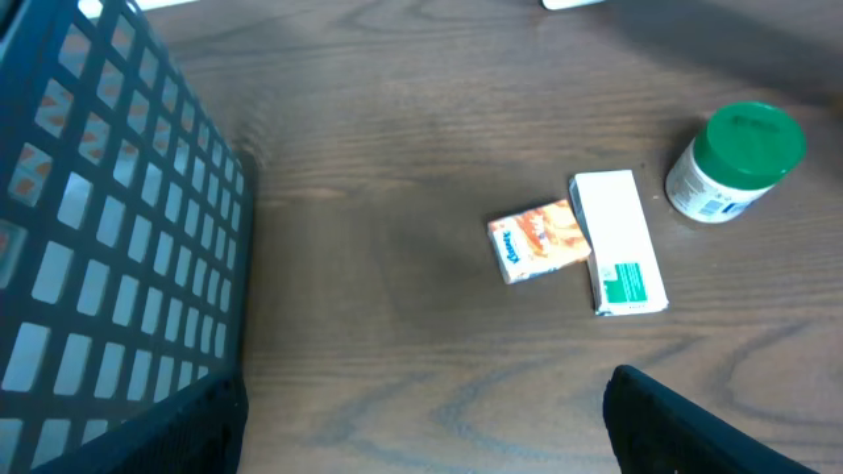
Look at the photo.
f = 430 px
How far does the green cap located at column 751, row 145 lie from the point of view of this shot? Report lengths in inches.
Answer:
12.3 in
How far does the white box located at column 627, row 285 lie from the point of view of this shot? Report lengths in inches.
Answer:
13.5 in
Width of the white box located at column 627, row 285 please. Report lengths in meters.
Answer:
0.049 m
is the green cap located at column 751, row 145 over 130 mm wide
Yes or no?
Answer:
No
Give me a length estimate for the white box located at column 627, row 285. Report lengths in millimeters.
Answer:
124 mm
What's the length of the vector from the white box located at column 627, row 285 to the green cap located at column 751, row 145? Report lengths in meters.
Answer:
0.135 m
